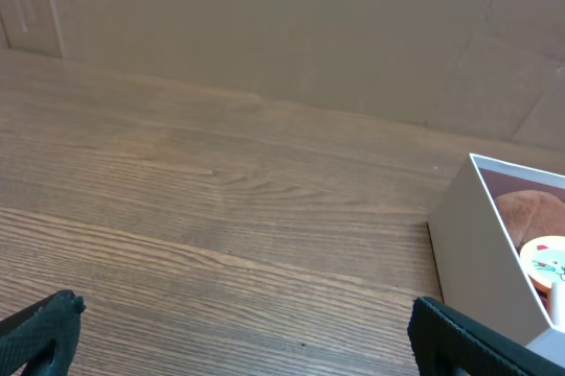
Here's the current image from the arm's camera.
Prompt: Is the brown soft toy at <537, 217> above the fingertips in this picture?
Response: yes

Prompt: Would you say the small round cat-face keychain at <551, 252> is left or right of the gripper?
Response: right

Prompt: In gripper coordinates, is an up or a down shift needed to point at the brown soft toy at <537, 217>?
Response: down

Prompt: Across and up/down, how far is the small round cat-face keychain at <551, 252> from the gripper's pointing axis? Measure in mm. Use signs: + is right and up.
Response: (224, -78)

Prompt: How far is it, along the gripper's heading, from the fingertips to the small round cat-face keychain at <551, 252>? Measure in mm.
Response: 131

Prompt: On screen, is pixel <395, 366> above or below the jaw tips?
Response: below

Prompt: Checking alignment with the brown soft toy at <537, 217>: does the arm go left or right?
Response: right

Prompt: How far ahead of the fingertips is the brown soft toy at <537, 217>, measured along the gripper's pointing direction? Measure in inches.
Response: 6.4

